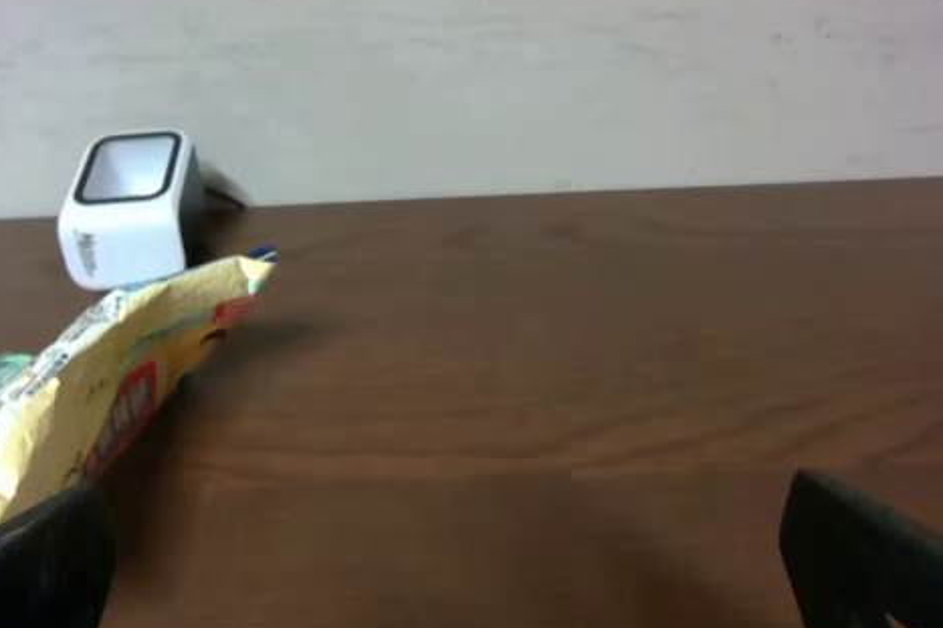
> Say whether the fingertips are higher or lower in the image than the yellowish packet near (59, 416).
lower
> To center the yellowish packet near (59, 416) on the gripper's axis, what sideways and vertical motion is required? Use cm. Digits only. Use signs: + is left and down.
14.8, 7.5
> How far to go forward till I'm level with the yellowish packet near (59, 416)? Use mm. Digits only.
140
